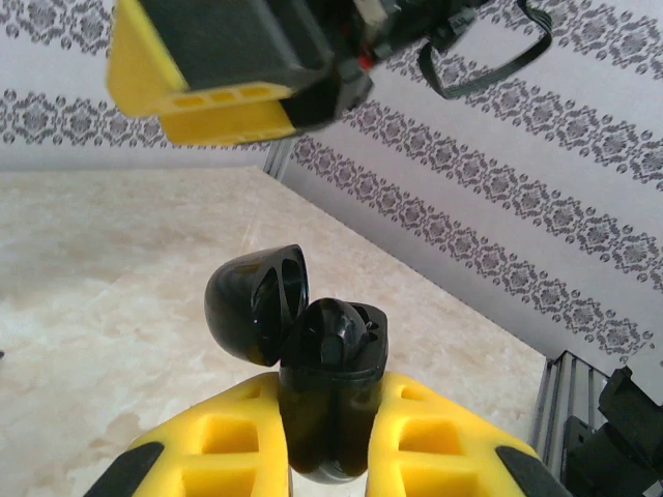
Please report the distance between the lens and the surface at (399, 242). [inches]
34.1
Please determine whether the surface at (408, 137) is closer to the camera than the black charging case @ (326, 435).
Nope.
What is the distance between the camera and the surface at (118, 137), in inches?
25.7
